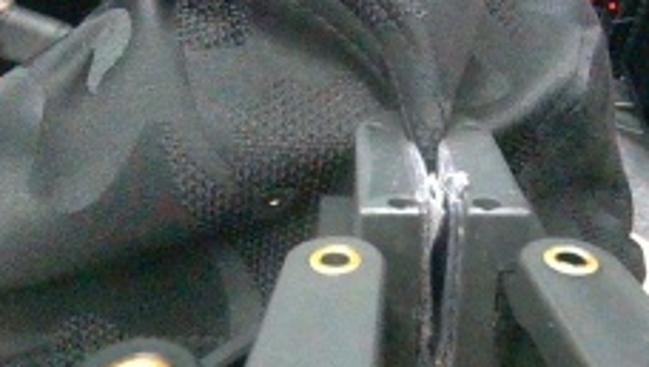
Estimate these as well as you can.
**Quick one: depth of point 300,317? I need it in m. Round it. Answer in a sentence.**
I'd estimate 0.06 m.

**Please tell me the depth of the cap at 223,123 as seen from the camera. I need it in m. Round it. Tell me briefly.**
Roughly 0.11 m.

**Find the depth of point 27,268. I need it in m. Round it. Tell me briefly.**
About 0.11 m.

